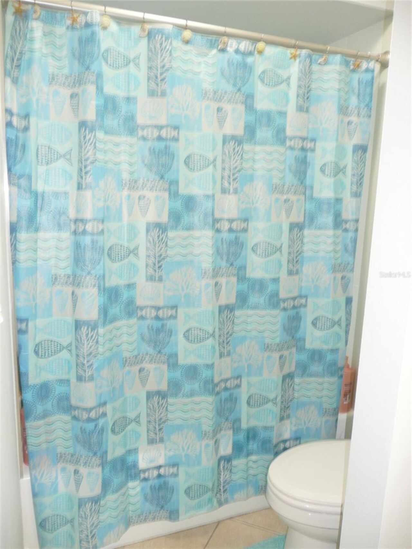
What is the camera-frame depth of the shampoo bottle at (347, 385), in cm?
217.2
